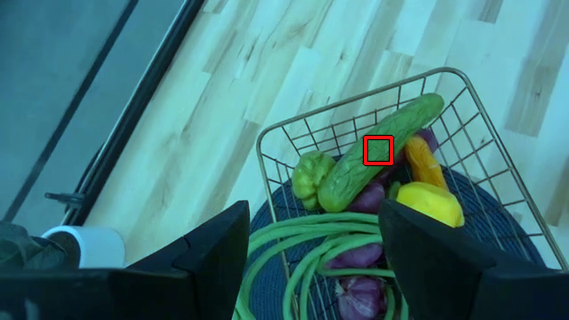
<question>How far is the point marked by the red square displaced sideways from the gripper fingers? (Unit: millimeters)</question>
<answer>Right 79mm.</answer>
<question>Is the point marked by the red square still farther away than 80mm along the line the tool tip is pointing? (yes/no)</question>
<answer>Yes.</answer>
